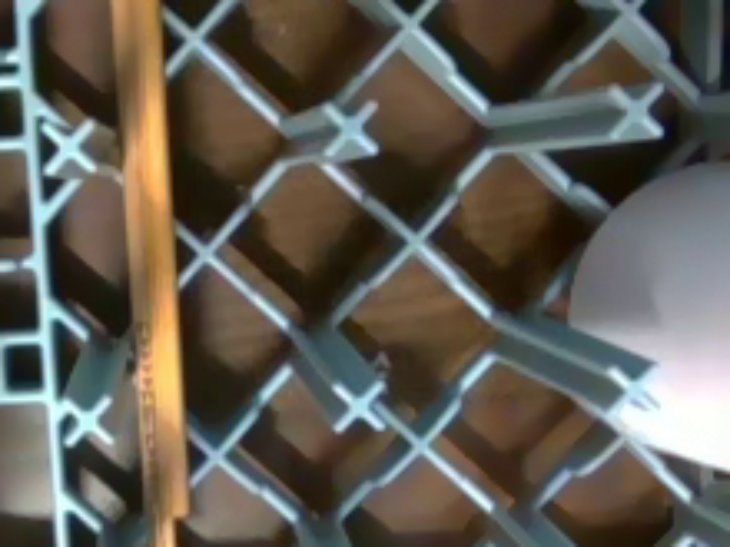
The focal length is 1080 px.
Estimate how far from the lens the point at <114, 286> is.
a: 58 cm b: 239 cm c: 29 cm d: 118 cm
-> c
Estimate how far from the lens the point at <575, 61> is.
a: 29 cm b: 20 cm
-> a
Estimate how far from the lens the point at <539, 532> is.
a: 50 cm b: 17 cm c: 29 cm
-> c
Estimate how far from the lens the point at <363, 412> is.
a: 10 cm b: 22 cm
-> b
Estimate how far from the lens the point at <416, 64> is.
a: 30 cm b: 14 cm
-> a
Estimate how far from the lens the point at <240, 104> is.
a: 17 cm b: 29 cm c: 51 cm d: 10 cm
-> b
